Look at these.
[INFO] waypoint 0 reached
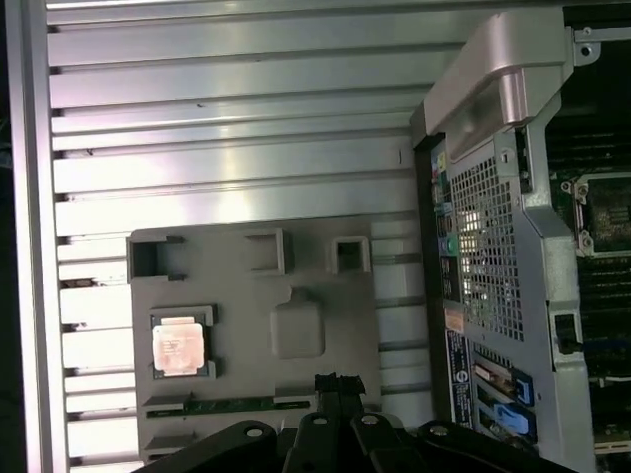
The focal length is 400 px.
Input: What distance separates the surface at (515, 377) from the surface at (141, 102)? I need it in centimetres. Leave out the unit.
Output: 37.3
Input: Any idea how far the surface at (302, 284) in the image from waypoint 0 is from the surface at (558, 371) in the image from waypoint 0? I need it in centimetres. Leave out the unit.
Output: 21.0
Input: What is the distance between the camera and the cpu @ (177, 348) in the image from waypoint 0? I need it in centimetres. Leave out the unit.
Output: 33.5
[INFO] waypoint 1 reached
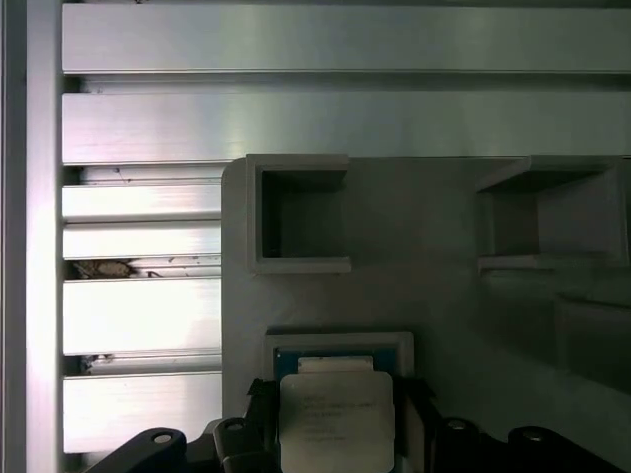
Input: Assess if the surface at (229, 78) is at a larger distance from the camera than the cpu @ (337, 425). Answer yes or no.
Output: Yes.
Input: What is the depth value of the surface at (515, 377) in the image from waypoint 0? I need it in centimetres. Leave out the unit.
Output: 22.9
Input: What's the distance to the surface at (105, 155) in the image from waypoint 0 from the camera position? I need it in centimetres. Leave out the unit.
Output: 36.3
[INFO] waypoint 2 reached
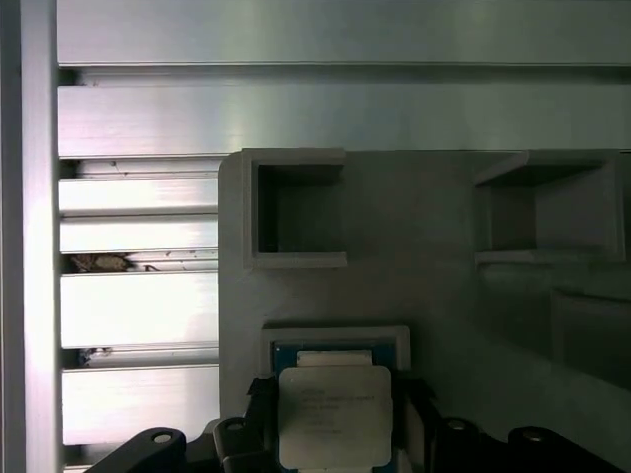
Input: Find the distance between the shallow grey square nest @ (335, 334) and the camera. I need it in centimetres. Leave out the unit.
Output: 15.2
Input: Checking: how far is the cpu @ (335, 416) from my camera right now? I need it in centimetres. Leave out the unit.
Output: 14.2
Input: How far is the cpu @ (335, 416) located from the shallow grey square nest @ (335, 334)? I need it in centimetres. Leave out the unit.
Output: 2.9
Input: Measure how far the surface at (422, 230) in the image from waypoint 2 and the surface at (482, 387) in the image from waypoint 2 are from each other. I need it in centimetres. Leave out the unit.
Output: 7.1
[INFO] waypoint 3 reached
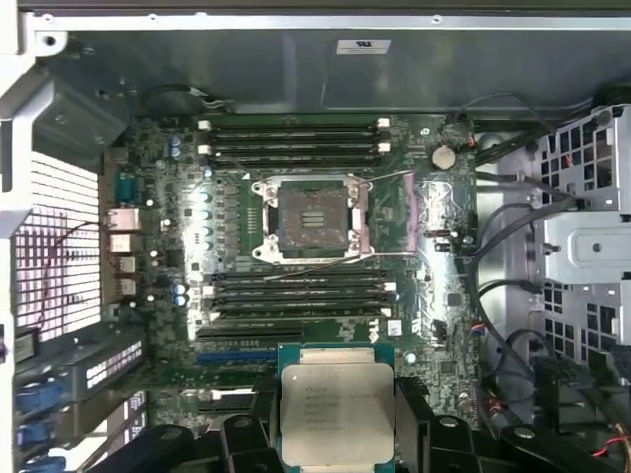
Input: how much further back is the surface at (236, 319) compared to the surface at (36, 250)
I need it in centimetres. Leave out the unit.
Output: 10.7
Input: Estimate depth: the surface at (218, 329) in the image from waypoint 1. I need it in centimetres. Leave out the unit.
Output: 16.6
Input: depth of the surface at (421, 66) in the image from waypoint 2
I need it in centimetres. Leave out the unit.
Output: 17.6
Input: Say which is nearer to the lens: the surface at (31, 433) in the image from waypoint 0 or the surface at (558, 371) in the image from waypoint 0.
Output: surface at (558, 371) in the image from waypoint 0
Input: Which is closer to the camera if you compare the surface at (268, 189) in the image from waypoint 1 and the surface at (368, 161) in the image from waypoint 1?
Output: surface at (268, 189) in the image from waypoint 1
